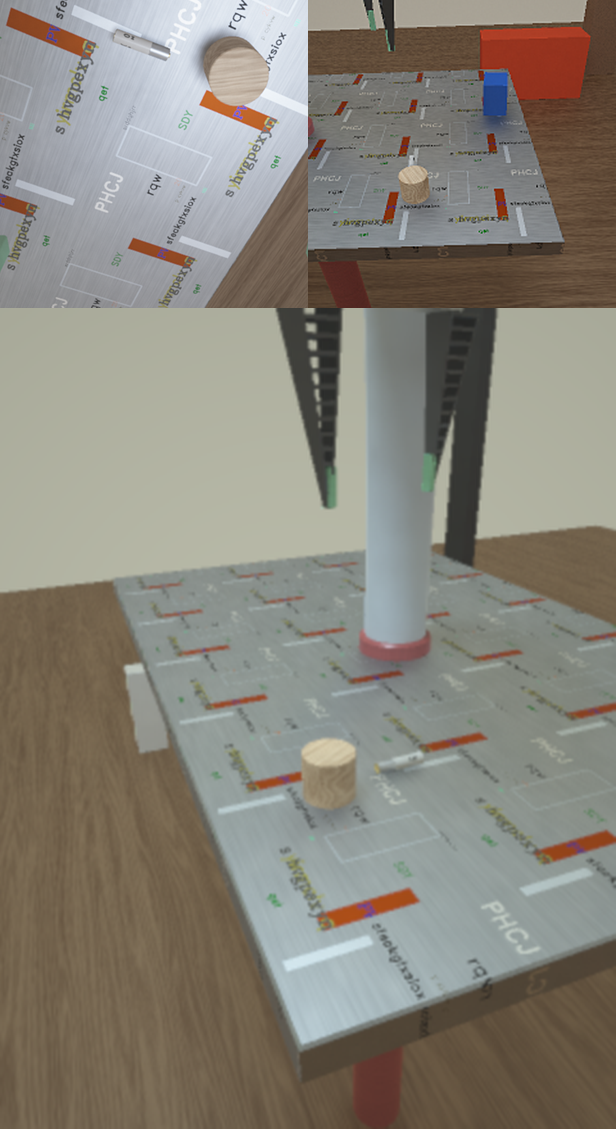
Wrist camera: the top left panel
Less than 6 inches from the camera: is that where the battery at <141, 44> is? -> No
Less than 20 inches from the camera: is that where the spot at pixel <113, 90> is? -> Yes
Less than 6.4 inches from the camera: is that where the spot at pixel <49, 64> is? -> No
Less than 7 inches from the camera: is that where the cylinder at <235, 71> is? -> No
